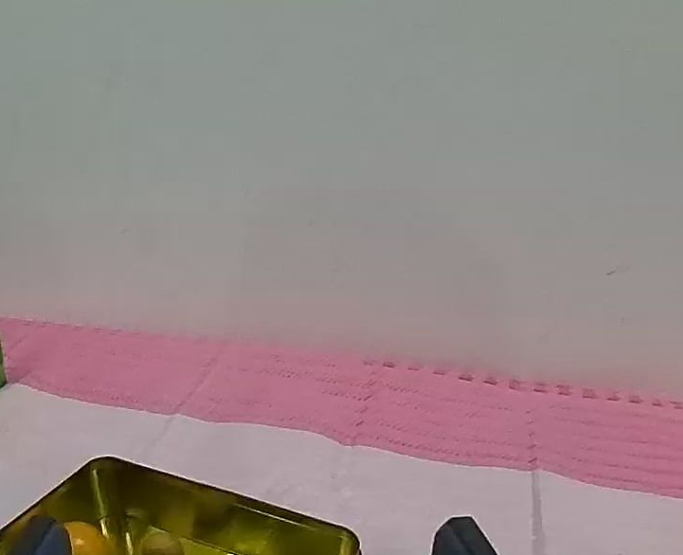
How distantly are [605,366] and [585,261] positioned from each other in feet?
0.35

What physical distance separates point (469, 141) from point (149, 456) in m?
0.38

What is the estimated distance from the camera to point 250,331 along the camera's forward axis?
0.60m

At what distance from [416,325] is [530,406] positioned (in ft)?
0.44

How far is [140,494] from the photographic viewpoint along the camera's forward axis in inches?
12.73

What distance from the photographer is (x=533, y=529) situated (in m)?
0.35

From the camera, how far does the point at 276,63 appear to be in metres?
0.52

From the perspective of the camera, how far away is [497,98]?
1.621ft

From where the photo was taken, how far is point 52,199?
0.59 metres

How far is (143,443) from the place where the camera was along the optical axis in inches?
16.65

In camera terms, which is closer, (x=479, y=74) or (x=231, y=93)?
(x=479, y=74)

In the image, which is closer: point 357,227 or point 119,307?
point 357,227

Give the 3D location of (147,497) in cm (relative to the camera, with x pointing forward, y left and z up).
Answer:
(32.3, 11.7, -13.3)

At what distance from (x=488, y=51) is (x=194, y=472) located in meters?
0.43

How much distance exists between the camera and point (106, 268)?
0.61m

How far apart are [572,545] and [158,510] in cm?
27.0

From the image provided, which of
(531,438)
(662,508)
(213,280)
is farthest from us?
(213,280)

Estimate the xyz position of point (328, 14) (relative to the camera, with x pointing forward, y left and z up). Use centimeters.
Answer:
(49.9, 0.5, 24.1)

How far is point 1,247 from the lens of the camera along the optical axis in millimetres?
624

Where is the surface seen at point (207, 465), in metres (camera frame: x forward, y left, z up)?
(0.401, 0.096, -0.136)

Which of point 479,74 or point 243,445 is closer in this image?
point 243,445

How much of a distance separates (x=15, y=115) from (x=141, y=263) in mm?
234

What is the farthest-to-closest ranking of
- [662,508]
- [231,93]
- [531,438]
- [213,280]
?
[213,280]
[231,93]
[531,438]
[662,508]
